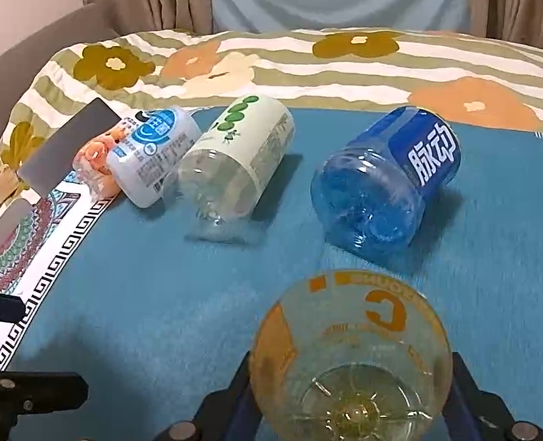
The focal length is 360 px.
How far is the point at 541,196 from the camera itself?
0.216 m

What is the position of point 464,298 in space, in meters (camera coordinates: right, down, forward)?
(0.107, 0.042, 0.176)

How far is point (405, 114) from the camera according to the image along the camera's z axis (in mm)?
209

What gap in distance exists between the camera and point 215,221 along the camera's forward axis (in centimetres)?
25.1

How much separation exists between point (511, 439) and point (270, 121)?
9.71 inches

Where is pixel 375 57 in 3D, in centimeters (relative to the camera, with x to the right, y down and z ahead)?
(25.6, -45.1, 87.6)

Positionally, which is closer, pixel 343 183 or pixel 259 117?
pixel 343 183

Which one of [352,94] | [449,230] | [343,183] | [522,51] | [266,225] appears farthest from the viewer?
[522,51]

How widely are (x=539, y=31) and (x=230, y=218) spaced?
140.8cm

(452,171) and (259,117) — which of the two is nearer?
(452,171)

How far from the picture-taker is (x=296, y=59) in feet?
3.143

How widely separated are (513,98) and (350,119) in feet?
1.890

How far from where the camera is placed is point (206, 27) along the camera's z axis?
148.3 centimetres

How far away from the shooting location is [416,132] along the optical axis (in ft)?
0.638

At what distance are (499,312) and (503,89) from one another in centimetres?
75.7

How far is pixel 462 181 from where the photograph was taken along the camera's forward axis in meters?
0.244

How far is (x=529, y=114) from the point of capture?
0.599 metres

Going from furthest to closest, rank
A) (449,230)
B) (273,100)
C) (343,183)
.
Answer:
(273,100) > (449,230) > (343,183)

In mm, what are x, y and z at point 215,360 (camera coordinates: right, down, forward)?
(-34, 76, 187)

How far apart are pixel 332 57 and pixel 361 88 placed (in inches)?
8.45

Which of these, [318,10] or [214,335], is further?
[318,10]

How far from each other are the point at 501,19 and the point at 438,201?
4.314 ft

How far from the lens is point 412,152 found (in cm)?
18.5
